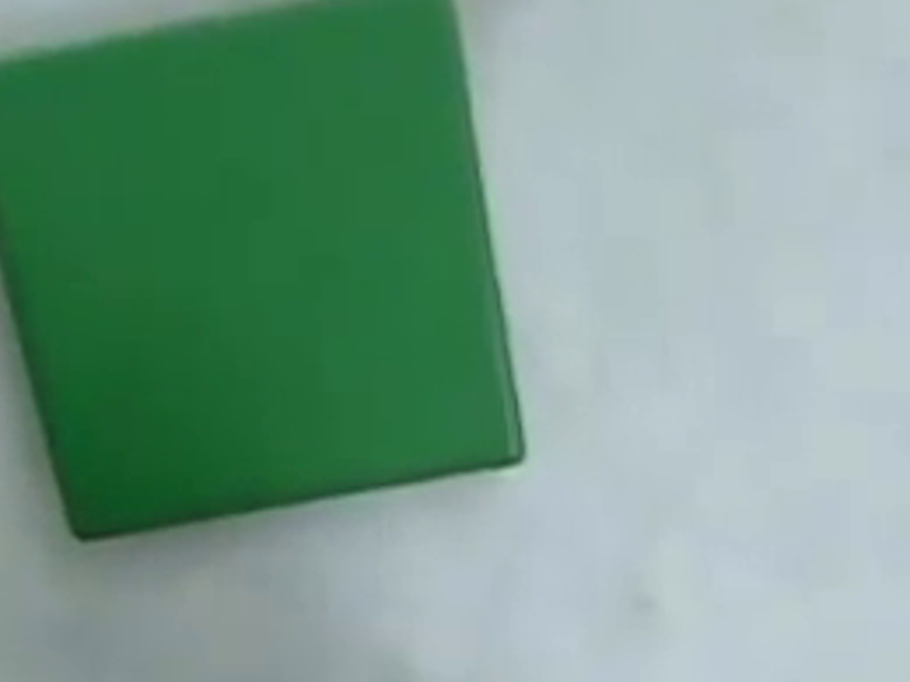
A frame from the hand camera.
The green square — how wide is it in reality?
1. 2.5 inches
2. 4.4 inches
3. 1.4 inches
4. 7.9 inches
3

What's the distance from my viewpoint to the green square?
1. 2.9 inches
2. 4.5 inches
3. 1.9 inches
4. 6.9 inches
2

